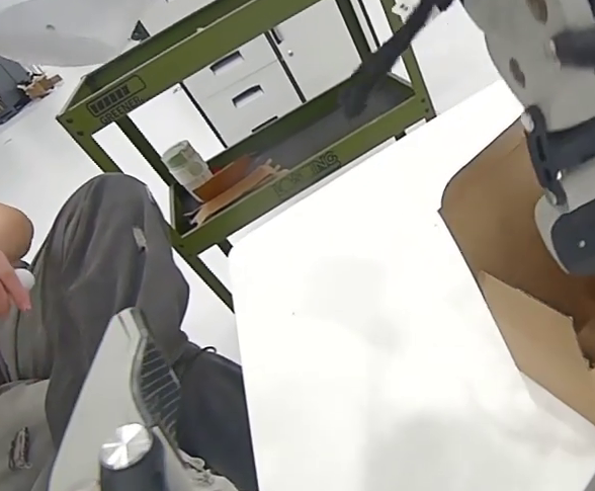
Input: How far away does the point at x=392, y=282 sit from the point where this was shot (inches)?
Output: 18.4 in
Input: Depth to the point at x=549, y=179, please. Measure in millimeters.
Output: 177 mm
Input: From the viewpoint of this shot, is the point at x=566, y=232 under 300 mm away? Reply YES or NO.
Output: YES
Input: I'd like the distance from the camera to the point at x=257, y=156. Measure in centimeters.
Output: 117.4 cm
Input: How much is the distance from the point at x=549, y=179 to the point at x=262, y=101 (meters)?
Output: 1.693 m
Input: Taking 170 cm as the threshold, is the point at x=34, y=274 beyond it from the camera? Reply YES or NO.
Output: NO
